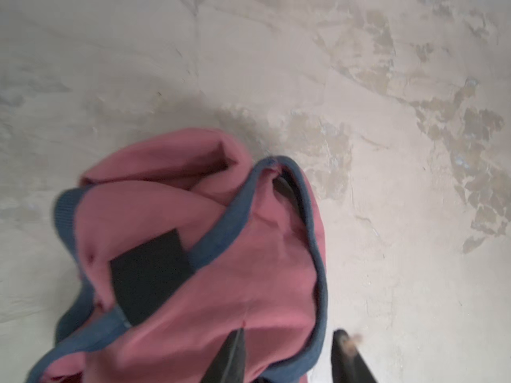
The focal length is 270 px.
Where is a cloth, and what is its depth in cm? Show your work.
Position in the image: (232, 284)
Edges: (79, 269), (325, 312)
Size in the image = sqrt((325 - 79)^2 + (312 - 269)^2) = 250 px
True size ≈ 14.5 cm
Depth = focal length * true size / size in the image = 270 * 14.5 / 250 = 15.7 cm
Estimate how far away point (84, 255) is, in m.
0.148
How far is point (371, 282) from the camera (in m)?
0.268
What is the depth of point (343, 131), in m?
0.289
